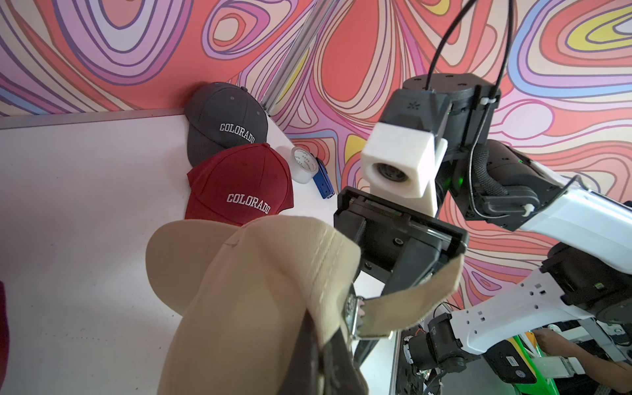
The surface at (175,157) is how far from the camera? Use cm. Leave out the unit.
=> 43.4
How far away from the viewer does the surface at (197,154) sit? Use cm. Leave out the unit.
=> 45.7
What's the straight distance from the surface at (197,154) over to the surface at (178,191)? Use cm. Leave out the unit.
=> 9.3
